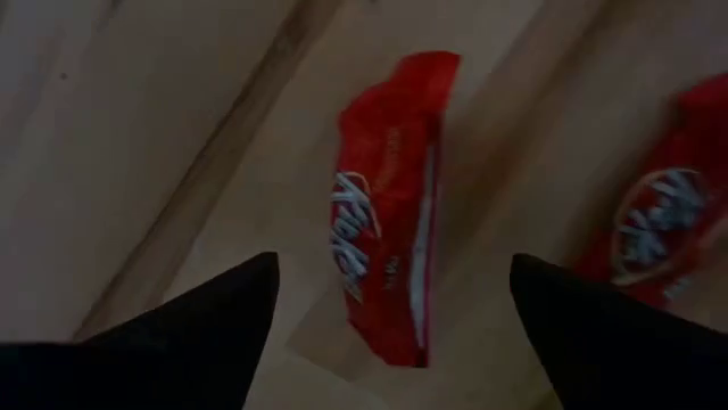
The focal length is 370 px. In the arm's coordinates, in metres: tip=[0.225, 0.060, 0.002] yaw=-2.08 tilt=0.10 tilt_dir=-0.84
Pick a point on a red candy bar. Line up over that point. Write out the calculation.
Red candy bar: pixel (393, 205)
Where the gripper would land: (400, 273)
Offset right in the picture: about -0.004 m
Offset up in the picture: about 0.024 m
Picture right, in the arm's axes = (cos(yaw), sin(yaw)) = (cos(-2.08), sin(-2.08)) = (-0.487, -0.873)
Picture up, in the arm's axes = (-sin(yaw), cos(yaw)) = (0.873, -0.487)
Move = offset right * picture right + offset up * picture up = -0.004 * (-0.487, -0.873) + 0.024 * (0.873, -0.487) = (0.023, -0.008) m
Goal = tip + move = (0.225, 0.060) + (0.023, -0.008) = (0.248, 0.052) m
Distance to move = sqrt(0.023^2 + (-0.008)^2) = 0.024 m
Lined up before the move (within 0.02 m)? 0.024 >= 0.02, so no
